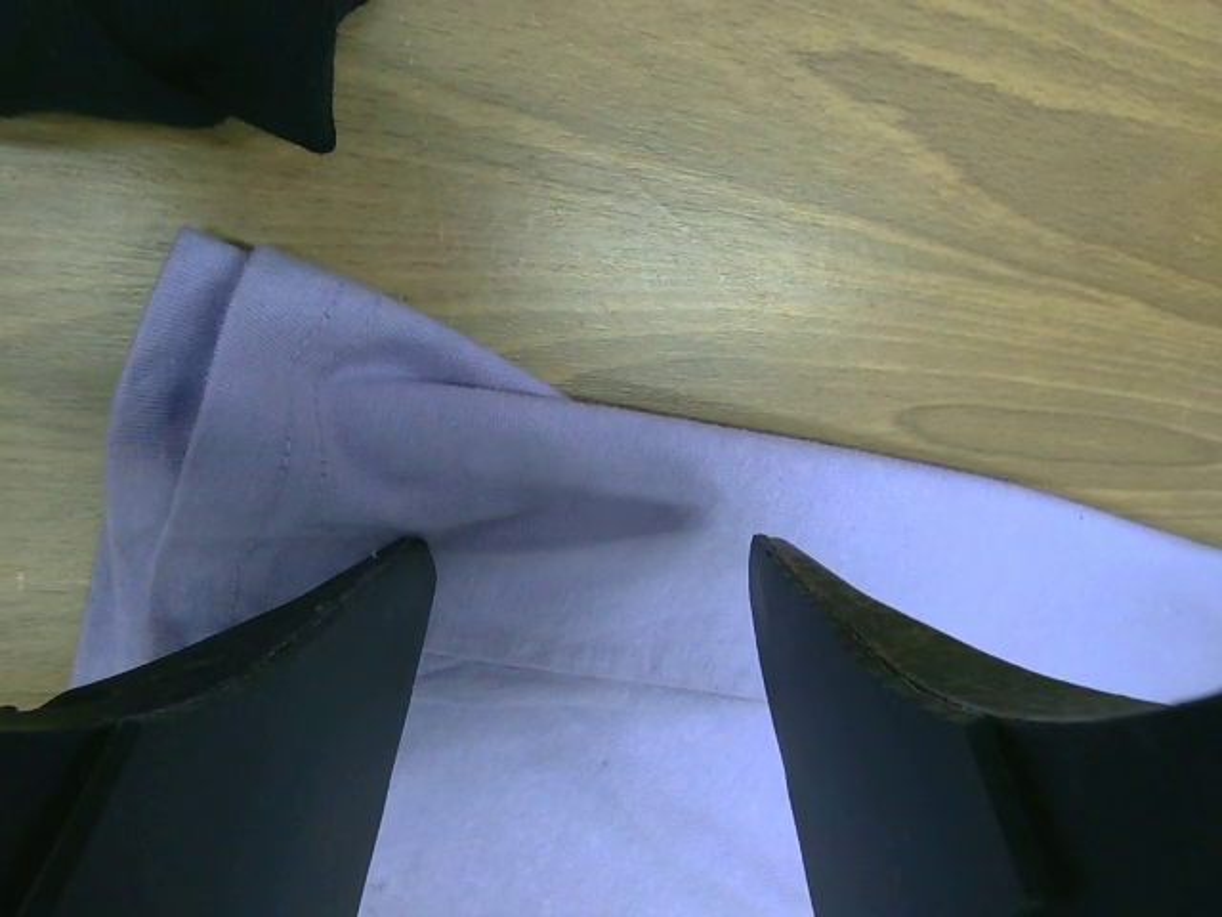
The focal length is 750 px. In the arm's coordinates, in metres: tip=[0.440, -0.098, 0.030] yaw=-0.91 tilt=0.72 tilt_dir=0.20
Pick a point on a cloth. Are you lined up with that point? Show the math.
Cloth: at (587, 772)
Going straight down, the gripper lands at: (566, 530)
Offset right in the picture ≈ 0.006 m
Offset up in the picture ≈ -0.068 m
Picture right, in the arm's axes = (cos(yaw), sin(yaw)) = (cos(-0.91), sin(-0.91)) = (0.614, -0.790)
Picture up, in the arm's axes = (-sin(yaw), cos(yaw)) = (0.790, 0.614)
Move = offset right · picture right + offset up · picture up = 0.006 · (0.614, -0.790) + (-0.068) · (0.790, 0.614) = (-0.050, -0.046) m
Target = tip + move = (0.440, -0.098) + (-0.050, -0.046) = (0.390, -0.144) m
Length of the move = √((-0.050)² + (-0.046)²) = 0.068 m
Lined up (within 0.02 m)? 0.068 ≥ 0.02, so no
